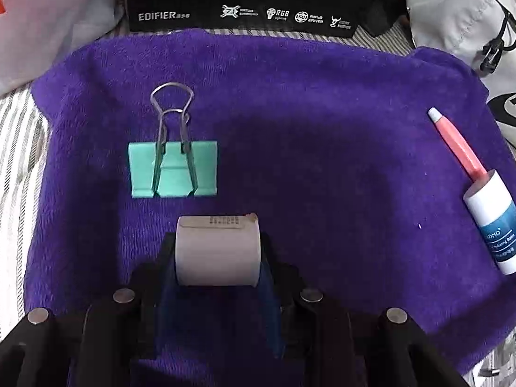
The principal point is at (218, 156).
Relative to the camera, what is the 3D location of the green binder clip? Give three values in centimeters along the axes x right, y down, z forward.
-2.3, 0.0, 13.0

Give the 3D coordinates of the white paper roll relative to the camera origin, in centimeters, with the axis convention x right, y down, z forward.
0.0, 2.9, 10.0

